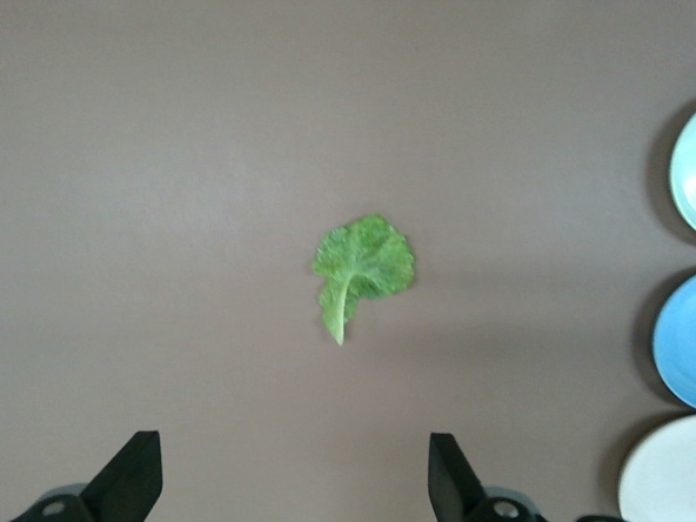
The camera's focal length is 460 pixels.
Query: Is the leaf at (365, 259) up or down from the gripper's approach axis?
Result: In gripper coordinates, the vertical direction toward the leaf at (365, 259) is up.
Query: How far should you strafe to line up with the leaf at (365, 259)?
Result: 0.064 metres right to line up with the leaf at (365, 259).
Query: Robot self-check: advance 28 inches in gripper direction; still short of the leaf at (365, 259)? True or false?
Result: False
